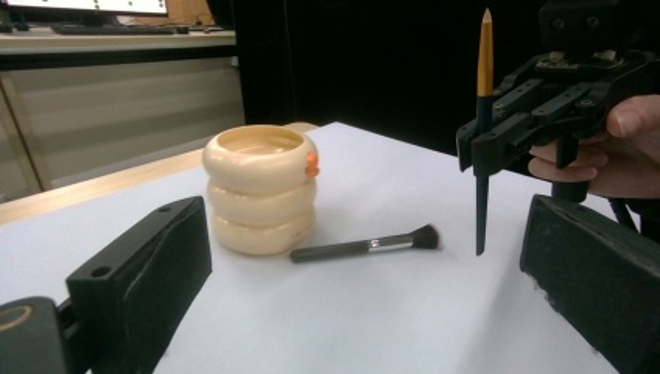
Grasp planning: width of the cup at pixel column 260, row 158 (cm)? 9.6cm
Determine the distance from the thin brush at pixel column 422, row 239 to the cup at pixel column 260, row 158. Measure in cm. 17.6cm
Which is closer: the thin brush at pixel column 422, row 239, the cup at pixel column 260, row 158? the cup
